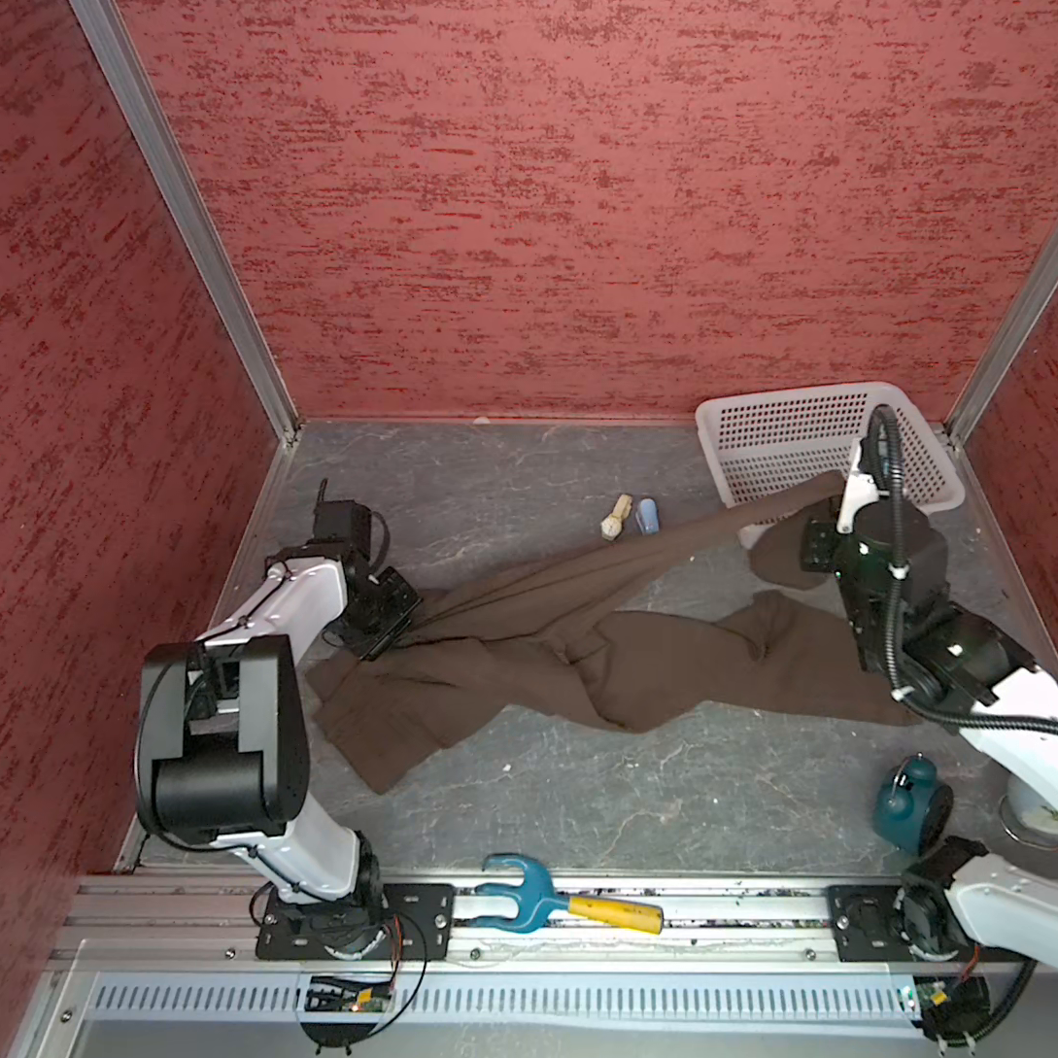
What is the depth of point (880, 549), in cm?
54.4
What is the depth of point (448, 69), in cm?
82.1
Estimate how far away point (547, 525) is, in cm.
110.4
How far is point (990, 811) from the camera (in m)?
0.834
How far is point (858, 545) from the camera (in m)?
0.560
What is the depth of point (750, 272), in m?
1.031
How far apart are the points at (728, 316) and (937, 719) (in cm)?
72.2
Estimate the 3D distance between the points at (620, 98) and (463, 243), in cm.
29.2
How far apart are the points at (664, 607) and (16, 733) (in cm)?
74.5
